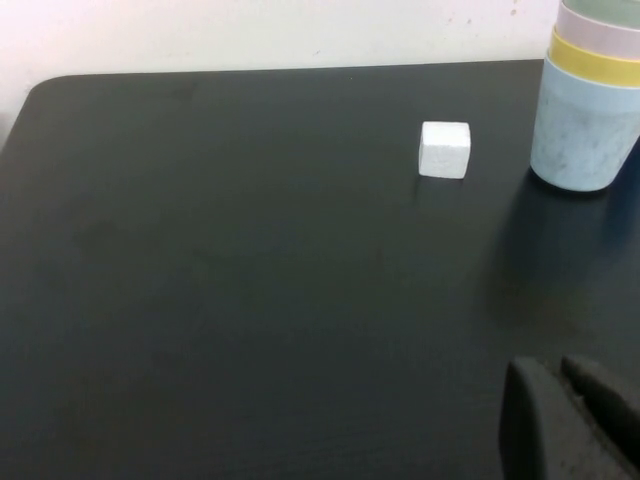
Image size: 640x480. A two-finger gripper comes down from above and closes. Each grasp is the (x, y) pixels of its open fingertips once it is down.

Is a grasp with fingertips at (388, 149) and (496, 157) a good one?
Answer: No

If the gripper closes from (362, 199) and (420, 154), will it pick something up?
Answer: No

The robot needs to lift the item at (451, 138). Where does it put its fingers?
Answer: [[404, 151], [480, 159]]

